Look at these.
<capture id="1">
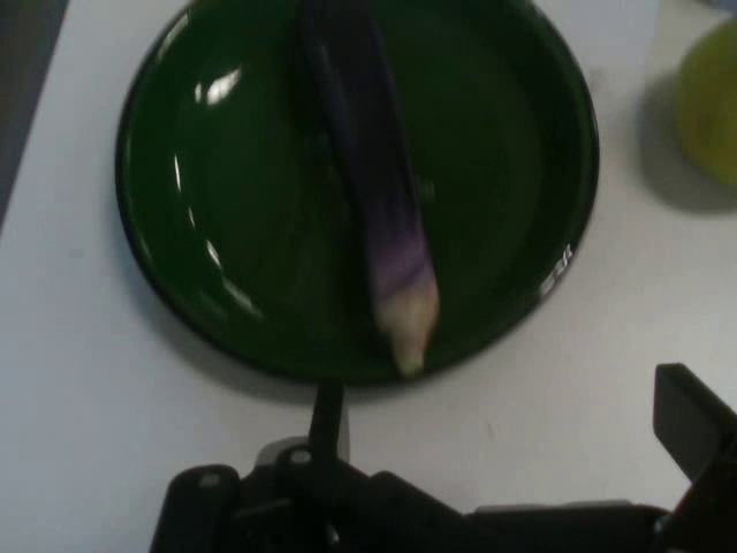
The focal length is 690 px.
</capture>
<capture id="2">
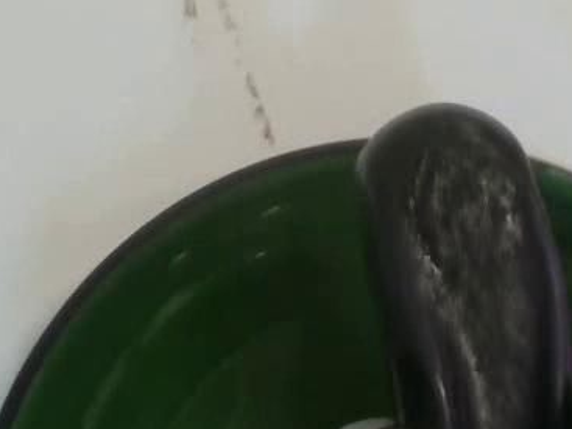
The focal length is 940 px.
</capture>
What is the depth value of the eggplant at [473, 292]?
164 millimetres.

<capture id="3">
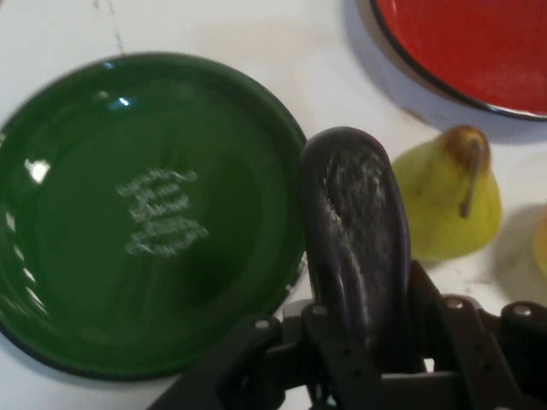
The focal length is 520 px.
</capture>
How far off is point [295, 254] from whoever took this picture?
320 millimetres.

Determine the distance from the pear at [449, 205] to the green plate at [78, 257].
232 millimetres.

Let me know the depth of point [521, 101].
378 millimetres.

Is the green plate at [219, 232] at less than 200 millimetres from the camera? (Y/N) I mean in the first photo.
N.

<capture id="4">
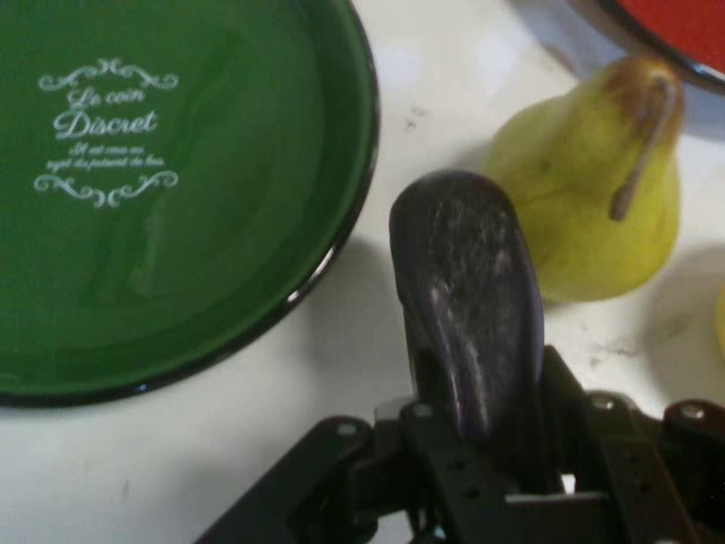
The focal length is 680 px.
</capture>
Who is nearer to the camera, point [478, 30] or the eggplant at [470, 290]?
The eggplant at [470, 290].

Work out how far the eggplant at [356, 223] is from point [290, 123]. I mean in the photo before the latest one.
196 millimetres.

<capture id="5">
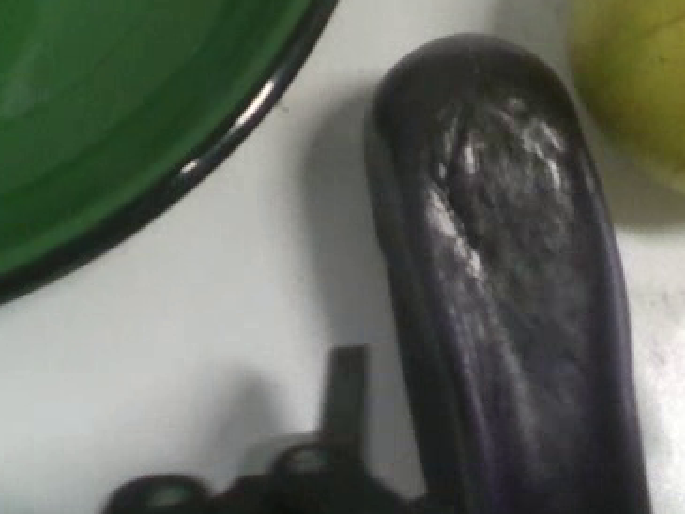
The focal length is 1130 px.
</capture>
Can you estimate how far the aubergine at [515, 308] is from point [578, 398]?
19 millimetres.

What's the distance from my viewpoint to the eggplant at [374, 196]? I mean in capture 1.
307 millimetres.

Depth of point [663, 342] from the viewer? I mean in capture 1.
319 millimetres.

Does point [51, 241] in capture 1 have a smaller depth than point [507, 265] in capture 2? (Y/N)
N.

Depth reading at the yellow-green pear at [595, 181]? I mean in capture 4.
213 millimetres.

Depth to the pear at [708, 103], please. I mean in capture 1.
309 millimetres.

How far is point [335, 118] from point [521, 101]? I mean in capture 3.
134 millimetres.

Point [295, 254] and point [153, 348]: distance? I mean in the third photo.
103 millimetres.

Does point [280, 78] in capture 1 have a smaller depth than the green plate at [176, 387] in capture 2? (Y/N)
N.

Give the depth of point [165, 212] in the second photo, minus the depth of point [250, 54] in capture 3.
-132 millimetres.

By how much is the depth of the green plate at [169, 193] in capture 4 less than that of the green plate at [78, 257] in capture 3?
71 millimetres.

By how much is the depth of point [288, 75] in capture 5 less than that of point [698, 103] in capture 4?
112 millimetres.

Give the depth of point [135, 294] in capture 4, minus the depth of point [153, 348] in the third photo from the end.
-61 millimetres.

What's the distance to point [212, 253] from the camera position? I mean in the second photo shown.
277 millimetres.

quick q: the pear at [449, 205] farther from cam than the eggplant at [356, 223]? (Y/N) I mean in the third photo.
Y.

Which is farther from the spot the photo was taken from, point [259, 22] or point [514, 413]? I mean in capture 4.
Point [259, 22].

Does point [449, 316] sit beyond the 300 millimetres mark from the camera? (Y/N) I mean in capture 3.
N.

